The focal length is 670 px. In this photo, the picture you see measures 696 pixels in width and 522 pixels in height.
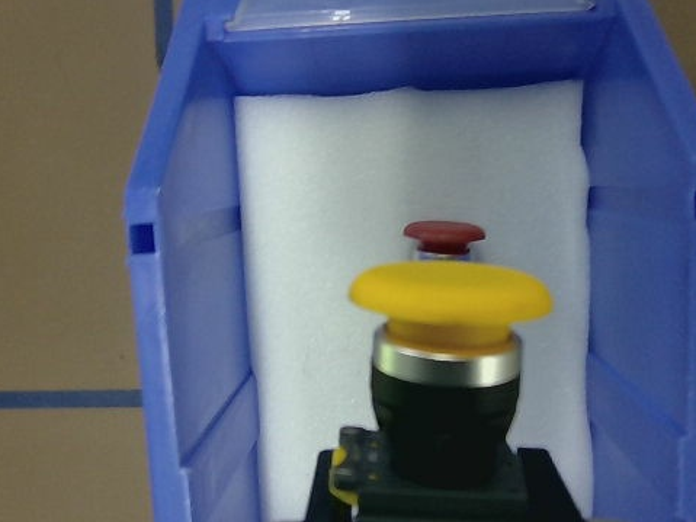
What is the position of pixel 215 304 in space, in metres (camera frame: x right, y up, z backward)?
(-0.056, -0.019, -0.292)

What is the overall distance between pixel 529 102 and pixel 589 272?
89 mm

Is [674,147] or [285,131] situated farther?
[285,131]

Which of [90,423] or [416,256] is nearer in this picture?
[416,256]

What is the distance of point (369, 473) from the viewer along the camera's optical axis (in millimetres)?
141

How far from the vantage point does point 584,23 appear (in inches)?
11.10

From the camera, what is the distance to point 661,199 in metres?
0.240

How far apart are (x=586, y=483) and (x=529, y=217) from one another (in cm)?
14.0

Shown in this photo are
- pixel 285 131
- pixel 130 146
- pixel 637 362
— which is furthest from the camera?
pixel 130 146

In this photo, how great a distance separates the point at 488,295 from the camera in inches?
5.08

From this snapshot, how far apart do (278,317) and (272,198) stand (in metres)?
0.060

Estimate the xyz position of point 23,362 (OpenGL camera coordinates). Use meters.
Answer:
(-0.178, -0.056, -0.384)

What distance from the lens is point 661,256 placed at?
24.3cm

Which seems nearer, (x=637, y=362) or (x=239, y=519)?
(x=637, y=362)

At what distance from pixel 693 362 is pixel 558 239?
113 mm

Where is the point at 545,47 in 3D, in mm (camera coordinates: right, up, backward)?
(89, 97, -298)

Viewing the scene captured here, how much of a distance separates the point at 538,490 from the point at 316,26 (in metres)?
0.222

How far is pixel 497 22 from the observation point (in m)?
0.284

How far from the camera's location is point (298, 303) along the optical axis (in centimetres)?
33.9

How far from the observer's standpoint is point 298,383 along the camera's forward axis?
34.4 cm

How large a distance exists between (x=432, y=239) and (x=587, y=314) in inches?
3.77

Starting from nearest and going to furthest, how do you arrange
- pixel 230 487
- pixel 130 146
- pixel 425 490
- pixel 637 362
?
pixel 425 490, pixel 637 362, pixel 230 487, pixel 130 146

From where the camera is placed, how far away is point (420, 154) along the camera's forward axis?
32.7cm
